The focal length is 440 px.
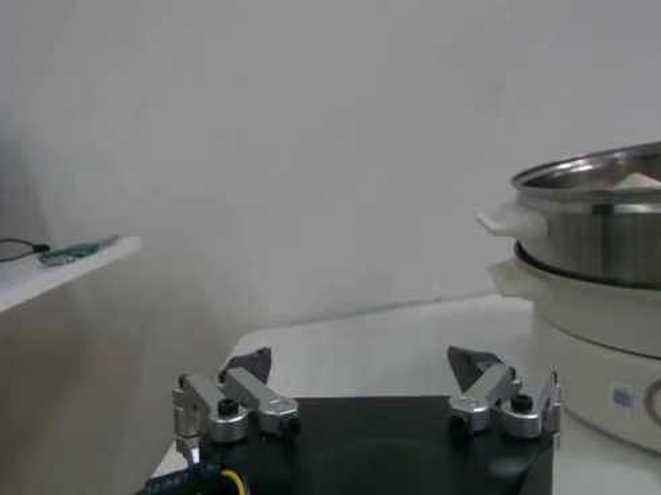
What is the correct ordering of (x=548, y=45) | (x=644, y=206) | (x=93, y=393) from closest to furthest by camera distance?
(x=644, y=206) → (x=548, y=45) → (x=93, y=393)

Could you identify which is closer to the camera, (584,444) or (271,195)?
(584,444)

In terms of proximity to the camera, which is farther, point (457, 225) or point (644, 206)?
point (457, 225)

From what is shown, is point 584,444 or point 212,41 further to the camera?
point 212,41

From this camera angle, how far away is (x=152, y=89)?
28.35 inches

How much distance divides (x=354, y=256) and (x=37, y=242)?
1.878 feet

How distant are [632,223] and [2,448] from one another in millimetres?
1158

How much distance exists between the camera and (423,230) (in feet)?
2.38

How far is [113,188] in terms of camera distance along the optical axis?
0.76 metres

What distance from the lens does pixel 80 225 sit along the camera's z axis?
0.79m

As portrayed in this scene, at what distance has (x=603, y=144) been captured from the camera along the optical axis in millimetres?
666

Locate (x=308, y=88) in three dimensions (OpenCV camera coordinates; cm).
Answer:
(-3.3, -24.9, 69.4)

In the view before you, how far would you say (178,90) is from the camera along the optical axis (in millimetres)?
716

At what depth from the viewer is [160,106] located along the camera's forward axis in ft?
2.38

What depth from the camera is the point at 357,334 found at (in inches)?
26.90

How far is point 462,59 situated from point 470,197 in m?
0.21

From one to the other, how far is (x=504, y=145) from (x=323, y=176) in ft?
0.94

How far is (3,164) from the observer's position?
77.5cm

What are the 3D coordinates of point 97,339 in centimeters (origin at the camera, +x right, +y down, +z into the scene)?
(-43.7, 17.3, 83.1)

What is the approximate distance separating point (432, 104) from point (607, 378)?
1.535 ft

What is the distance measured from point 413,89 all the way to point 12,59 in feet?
2.16

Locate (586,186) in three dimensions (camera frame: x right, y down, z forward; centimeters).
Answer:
(29.6, -7.1, 50.4)

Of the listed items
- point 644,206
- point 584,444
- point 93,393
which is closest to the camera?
point 644,206
